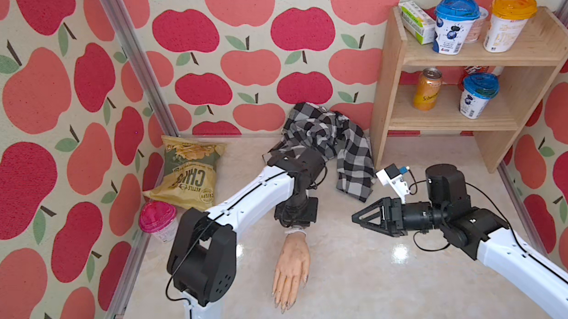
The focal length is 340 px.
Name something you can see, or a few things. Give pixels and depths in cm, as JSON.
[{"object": "green white carton box", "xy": [418, 23], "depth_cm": 83.4}, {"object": "small white pink cup", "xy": [474, 37], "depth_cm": 84.0}, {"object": "wooden two-tier shelf", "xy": [416, 88], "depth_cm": 96.6}, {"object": "orange soda can", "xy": [428, 85], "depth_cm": 93.1}, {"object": "pink lid container", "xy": [154, 215], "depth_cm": 90.7}, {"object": "green chips bag", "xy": [189, 178], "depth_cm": 101.6}]
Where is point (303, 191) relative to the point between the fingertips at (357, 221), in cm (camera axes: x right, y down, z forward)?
-11.6, -6.6, -3.4
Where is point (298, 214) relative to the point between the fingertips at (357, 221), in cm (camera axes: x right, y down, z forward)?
-12.9, -0.7, 6.0
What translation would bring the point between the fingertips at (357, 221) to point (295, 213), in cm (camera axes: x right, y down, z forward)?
-13.6, -0.8, 5.4
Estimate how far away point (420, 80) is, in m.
0.945
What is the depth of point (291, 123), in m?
1.153
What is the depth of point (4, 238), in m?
0.590
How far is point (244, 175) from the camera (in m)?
1.130
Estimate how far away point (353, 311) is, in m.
0.848
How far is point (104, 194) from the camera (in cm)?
87.1
